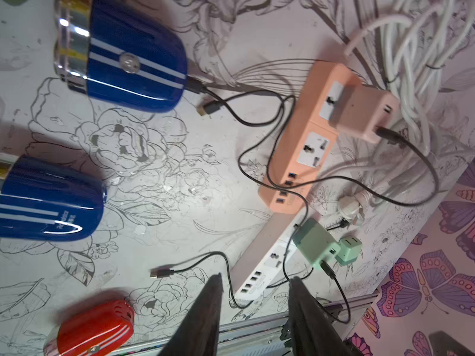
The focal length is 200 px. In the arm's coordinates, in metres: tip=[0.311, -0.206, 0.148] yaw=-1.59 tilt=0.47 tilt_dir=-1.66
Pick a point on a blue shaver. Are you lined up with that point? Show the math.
Blue shaver: at (120, 58)
Going straight down, the gripper lands at: (195, 166)
Error right in the image ≈ -0.038 m
Error up in the image ≈ 0.090 m
Image right, in the arm's axes = (cos(yaw), sin(yaw)) = (cos(-1.59), sin(-1.59)) = (-0.019, -1.000)
Image up, in the arm's axes = (-sin(yaw), cos(yaw)) = (1.000, -0.019)
Move = error right × image right + error up × image up = -0.038 × (-0.019, -1.000) + 0.090 × (1.000, -0.019) = (0.091, 0.036) m
Goal = tip + move = (0.311, -0.206) + (0.091, 0.036) = (0.402, -0.170) m
Length of the move = √(0.091² + 0.036²) = 0.098 m
Lined up (within 0.02 m)? 0.098 ≥ 0.02, so no
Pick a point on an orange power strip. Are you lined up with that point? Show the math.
Orange power strip: at (308, 137)
Going straight down, the gripper lands at: (195, 166)
Error right in the image ≈ 0.112 m
Error up in the image ≈ 0.021 m
Image right, in the arm's axes = (cos(yaw), sin(yaw)) = (cos(-1.59), sin(-1.59)) = (-0.019, -1.000)
Image up, in the arm's axes = (-sin(yaw), cos(yaw)) = (1.000, -0.019)
Move = error right × image right + error up × image up = 0.112 × (-0.019, -1.000) + 0.021 × (1.000, -0.019) = (0.019, -0.112) m
Goal = tip + move = (0.311, -0.206) + (0.019, -0.112) = (0.330, -0.318) m
Length of the move = √(0.019² + (-0.112)²) = 0.114 m
Lined up (within 0.02 m)? 0.114 ≥ 0.02, so no
